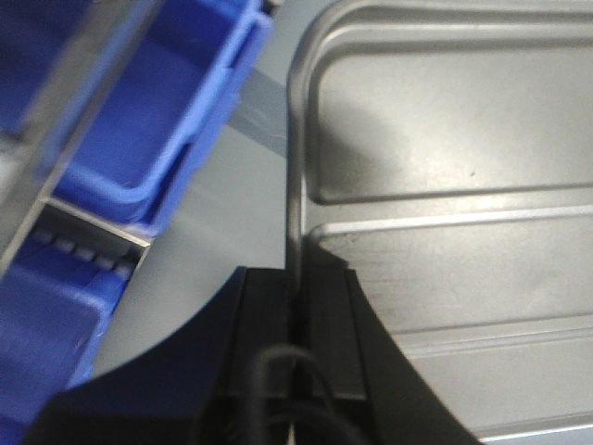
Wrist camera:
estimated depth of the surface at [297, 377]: 3.3 inches
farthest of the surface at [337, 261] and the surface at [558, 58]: the surface at [558, 58]
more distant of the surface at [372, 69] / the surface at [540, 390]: the surface at [540, 390]
